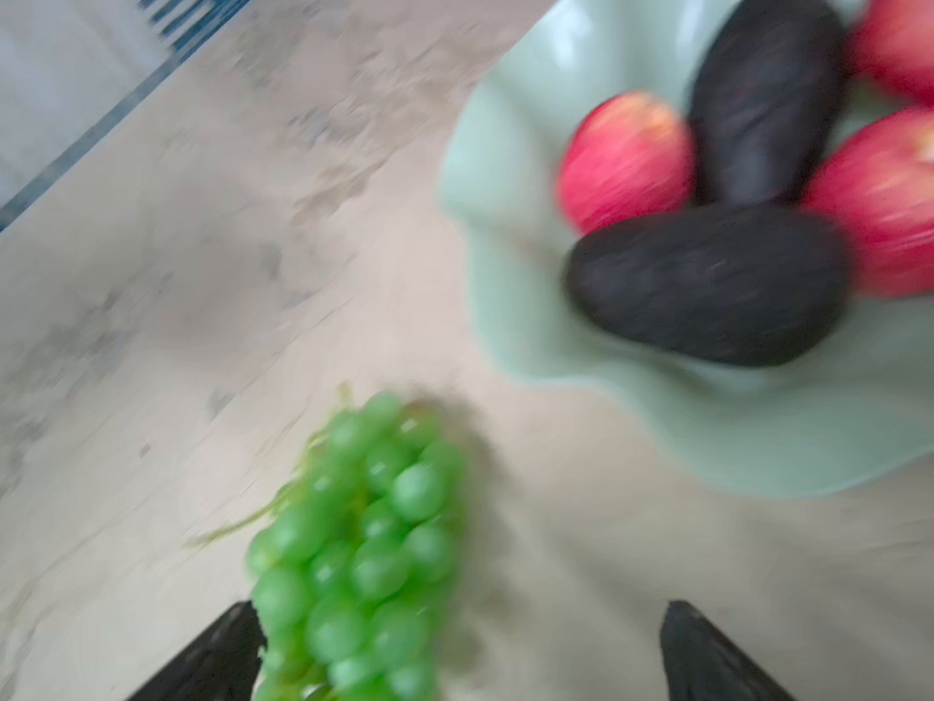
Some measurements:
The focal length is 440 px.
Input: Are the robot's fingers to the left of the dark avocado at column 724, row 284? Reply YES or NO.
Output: YES.
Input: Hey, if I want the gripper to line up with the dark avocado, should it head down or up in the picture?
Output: up
